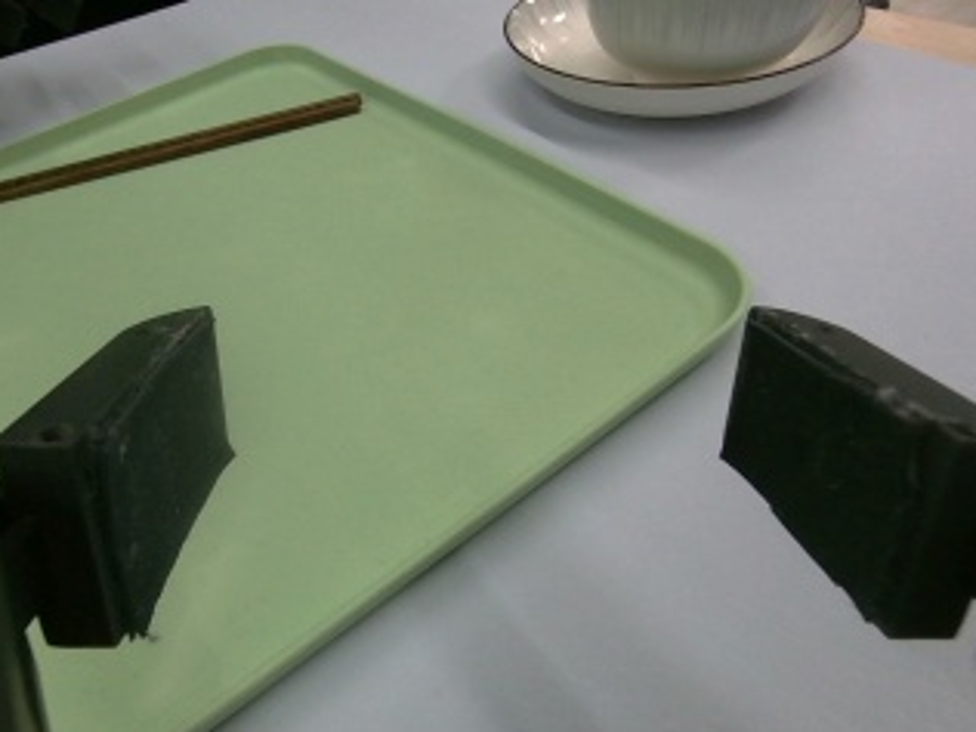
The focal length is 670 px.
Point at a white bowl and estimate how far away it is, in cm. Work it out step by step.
Pixel: (702, 38)
Opposite edges: (597, 37), (801, 37)
Size in pixels = 801 - 597 = 204 px
Actual size ≈ 9.7 cm
Distance = focal length · actual size / size in pixels = 670 · 9.7 / 204 = 31.9 cm
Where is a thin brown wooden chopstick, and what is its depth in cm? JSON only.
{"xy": [149, 155], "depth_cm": 37.4}
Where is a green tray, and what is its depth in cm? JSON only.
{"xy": [467, 307], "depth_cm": 25.9}
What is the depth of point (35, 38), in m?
0.569
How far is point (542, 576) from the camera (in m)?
0.184
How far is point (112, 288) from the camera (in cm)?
29.6
